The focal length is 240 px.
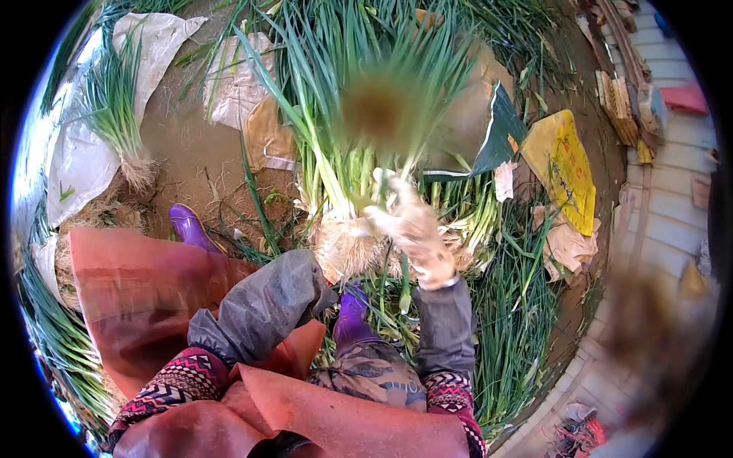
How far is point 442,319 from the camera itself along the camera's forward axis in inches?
12.74

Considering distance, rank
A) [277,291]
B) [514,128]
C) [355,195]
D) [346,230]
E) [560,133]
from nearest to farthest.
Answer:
[277,291] < [346,230] < [355,195] < [514,128] < [560,133]

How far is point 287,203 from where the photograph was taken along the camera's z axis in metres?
0.60

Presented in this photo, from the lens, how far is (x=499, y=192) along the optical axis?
0.51 meters

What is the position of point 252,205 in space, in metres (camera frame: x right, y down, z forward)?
(-0.316, -0.050, 0.578)

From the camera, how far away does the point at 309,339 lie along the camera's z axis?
18.18 inches

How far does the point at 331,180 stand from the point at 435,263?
20.7 centimetres

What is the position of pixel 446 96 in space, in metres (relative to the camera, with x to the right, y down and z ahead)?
(0.180, -0.295, 0.463)

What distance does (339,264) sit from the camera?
33.9 cm

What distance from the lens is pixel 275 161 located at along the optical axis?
57.1 centimetres

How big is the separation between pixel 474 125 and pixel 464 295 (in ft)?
1.29

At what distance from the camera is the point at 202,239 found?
0.50m

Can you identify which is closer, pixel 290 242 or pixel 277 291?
pixel 277 291

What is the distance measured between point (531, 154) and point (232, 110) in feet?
3.33

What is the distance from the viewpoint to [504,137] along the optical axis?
1.587 ft

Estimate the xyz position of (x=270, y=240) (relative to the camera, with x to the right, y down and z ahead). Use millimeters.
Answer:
(-263, 44, 589)

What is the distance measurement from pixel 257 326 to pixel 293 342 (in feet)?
0.70

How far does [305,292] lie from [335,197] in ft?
0.51

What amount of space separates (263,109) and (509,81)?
0.82 m

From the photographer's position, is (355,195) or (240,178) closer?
(355,195)

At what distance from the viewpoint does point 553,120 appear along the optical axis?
67.0cm

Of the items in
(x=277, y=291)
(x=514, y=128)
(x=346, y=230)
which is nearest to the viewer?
(x=277, y=291)

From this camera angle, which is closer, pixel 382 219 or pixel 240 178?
pixel 382 219
